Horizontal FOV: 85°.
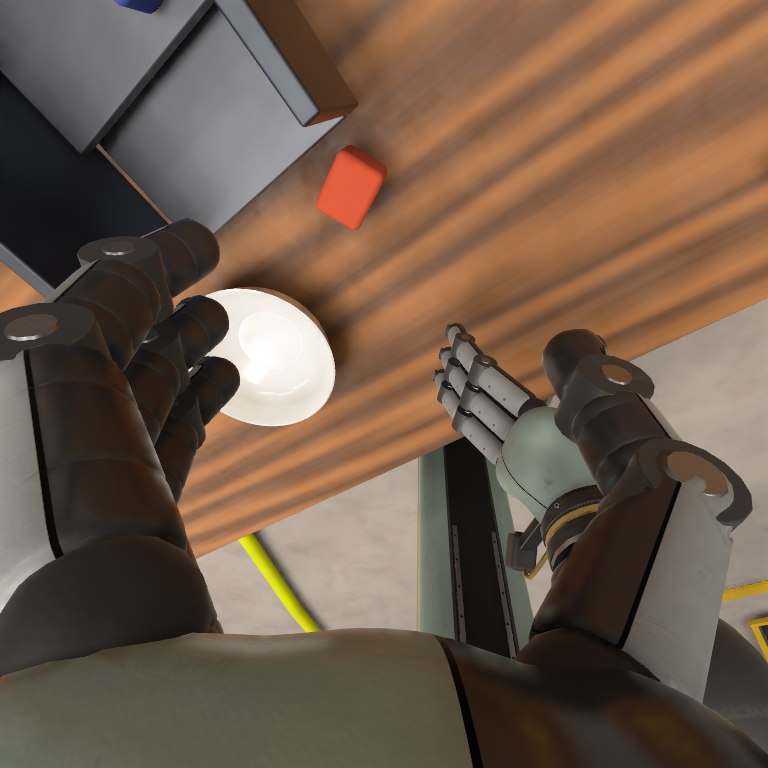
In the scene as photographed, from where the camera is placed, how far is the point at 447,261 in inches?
15.89

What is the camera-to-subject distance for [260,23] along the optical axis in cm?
18.1

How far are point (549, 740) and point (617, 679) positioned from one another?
0.73 inches

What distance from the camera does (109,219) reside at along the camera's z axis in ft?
1.065

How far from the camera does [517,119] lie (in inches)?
13.20

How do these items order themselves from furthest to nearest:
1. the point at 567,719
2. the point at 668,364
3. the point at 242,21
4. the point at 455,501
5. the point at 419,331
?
the point at 668,364
the point at 455,501
the point at 419,331
the point at 242,21
the point at 567,719

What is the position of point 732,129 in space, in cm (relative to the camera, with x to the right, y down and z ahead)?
(27.2, -19.8, 32.9)

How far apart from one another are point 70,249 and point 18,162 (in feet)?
0.217

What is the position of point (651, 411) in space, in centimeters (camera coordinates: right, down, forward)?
(6.4, 0.7, 10.0)

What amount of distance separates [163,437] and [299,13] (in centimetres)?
31.0

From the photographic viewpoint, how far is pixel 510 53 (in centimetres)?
31.2

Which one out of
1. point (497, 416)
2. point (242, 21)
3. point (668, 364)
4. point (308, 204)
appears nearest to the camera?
point (242, 21)

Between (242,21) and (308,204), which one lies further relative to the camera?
(308,204)

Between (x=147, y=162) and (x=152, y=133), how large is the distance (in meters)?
0.024

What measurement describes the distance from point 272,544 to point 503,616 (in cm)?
160.2

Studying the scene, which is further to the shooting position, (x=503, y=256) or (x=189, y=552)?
(x=503, y=256)

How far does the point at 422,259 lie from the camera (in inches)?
15.92

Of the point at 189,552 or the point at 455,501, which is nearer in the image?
the point at 189,552

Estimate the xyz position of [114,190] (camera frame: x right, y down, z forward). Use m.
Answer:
(-0.220, -0.158, 0.344)

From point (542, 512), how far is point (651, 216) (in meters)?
0.291

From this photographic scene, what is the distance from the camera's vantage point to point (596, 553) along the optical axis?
0.239 ft

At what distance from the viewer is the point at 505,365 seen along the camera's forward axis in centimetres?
46.4

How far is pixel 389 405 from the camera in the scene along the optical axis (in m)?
0.507
